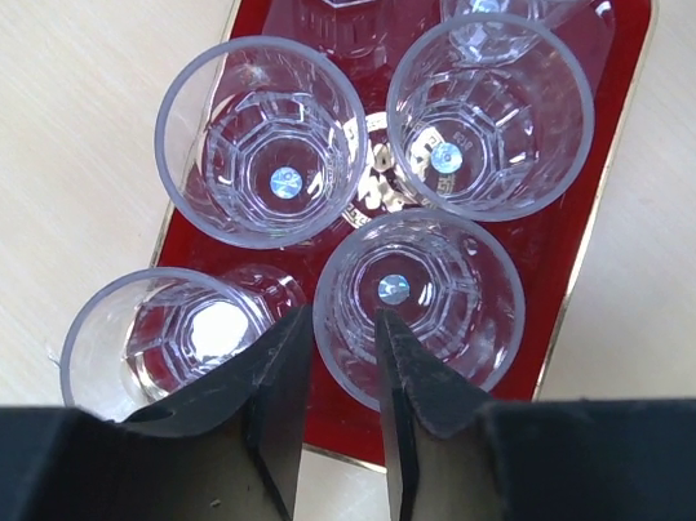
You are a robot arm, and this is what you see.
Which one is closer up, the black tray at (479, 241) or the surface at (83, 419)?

I can't tell, because I don't see any black tray.

